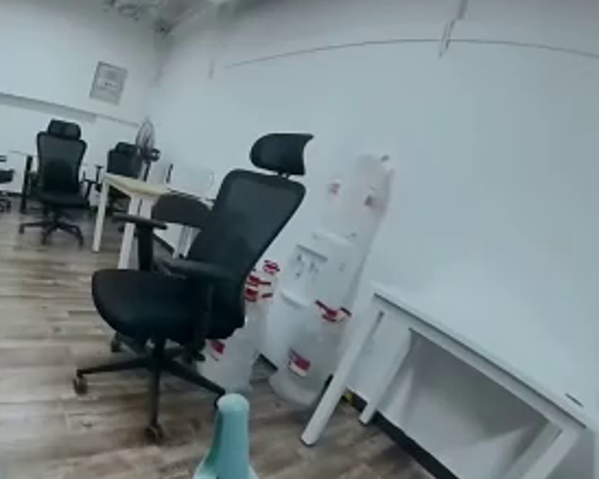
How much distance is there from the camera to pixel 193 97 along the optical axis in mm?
3674

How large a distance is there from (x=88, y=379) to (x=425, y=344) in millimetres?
1528

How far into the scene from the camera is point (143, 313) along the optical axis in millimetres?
914

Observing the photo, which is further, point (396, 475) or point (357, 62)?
point (357, 62)

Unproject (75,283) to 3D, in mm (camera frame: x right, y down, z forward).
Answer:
(-1483, 229, 1879)

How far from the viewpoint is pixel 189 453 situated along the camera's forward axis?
93.7 cm

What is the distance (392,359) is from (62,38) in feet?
17.440

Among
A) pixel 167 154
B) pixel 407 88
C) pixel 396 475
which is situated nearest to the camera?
pixel 396 475

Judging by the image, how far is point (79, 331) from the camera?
1377mm

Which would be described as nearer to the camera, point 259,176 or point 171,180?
point 259,176

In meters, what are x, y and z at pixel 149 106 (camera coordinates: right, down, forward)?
(-2.146, -2.123, 4.728)

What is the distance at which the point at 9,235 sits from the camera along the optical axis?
229.1 cm

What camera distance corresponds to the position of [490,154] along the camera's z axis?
4.917 ft

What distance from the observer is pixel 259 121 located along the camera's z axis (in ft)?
8.954

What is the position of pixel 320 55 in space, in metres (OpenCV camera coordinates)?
(0.182, -1.307, 2.372)

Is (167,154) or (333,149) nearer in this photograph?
(333,149)

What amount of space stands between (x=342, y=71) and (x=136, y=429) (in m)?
2.341

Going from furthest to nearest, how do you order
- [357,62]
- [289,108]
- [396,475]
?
[289,108]
[357,62]
[396,475]

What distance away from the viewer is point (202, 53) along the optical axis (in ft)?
12.251

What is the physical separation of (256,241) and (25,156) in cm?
444.5

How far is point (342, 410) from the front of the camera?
1.597 meters

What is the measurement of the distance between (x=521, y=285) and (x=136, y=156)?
4.148m

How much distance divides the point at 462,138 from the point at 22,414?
2.171m
